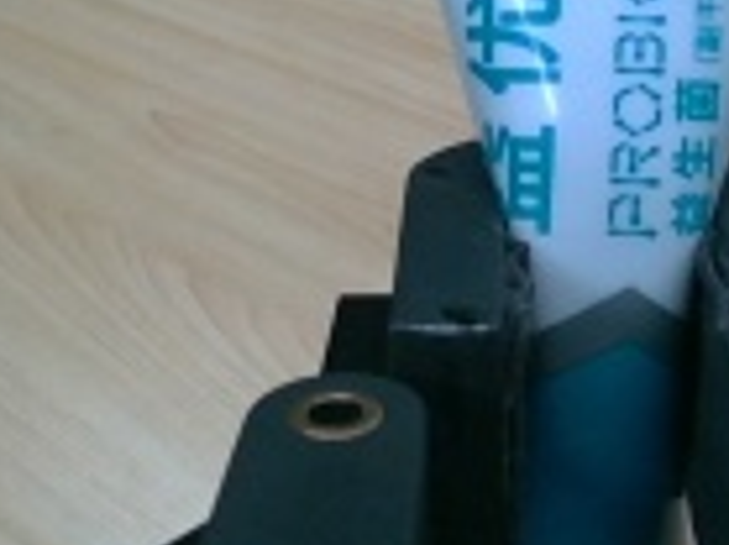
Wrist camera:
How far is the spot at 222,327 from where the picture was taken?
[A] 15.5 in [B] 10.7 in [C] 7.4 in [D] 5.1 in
A
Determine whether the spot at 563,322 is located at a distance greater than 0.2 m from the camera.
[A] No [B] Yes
A
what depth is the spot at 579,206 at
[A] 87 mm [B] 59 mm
A
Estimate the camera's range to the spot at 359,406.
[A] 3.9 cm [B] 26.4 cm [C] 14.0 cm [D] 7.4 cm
D
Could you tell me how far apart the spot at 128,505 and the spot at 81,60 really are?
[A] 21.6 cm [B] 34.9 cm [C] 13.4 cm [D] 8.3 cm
A
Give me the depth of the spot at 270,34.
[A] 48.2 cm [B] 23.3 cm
A
